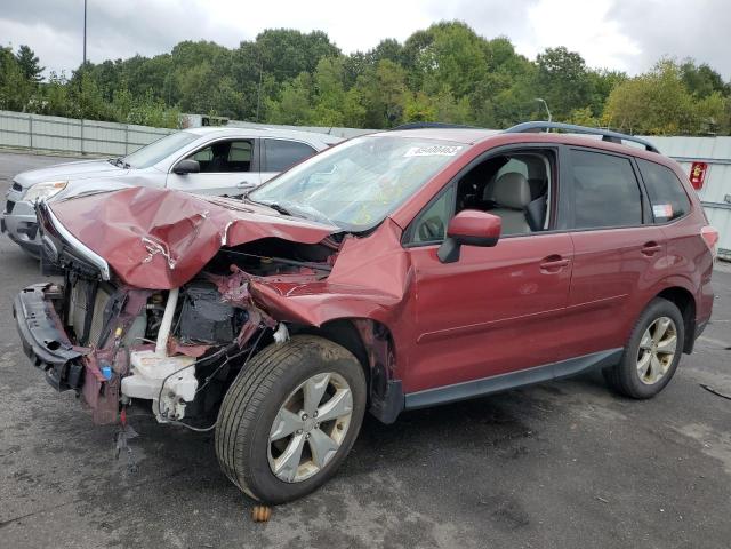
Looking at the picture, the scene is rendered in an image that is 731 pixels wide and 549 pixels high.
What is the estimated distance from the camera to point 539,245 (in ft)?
12.2

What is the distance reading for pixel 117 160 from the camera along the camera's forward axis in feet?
26.6

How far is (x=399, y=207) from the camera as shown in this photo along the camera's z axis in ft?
10.8

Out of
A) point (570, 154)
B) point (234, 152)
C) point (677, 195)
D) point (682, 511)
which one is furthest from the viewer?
point (234, 152)

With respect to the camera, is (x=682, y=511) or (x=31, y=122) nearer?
(x=682, y=511)

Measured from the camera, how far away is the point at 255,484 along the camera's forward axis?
2791mm

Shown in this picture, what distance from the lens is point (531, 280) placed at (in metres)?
3.62

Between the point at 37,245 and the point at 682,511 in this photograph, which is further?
the point at 37,245

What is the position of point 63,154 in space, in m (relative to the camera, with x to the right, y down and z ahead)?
(-13.16, -5.20, 27.75)

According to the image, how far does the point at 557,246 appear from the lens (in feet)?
12.4

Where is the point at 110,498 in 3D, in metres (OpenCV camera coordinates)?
(-1.17, 1.02, 2.91)

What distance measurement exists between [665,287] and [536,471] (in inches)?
72.0

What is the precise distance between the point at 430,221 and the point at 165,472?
1837 millimetres

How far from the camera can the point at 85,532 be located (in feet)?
8.68

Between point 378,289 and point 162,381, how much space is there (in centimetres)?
104

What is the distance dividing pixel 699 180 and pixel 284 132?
10.4 m

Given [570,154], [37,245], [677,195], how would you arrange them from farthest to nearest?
[37,245] > [677,195] > [570,154]

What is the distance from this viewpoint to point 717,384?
5270 millimetres

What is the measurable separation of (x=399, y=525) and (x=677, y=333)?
298 centimetres

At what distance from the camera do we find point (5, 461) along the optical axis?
3.15m

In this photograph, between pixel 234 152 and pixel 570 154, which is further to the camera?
pixel 234 152

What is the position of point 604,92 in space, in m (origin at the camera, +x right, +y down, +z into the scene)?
(29.75, -22.65, 79.19)

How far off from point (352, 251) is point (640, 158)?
262 cm
